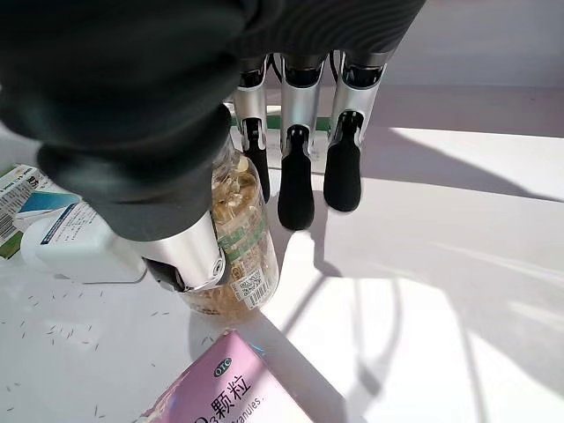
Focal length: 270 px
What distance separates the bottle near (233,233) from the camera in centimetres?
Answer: About 9.6cm
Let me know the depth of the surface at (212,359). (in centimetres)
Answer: About 10.2cm
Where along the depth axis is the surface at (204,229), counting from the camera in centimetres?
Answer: About 7.3cm
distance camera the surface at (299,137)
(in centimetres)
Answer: About 12.3cm
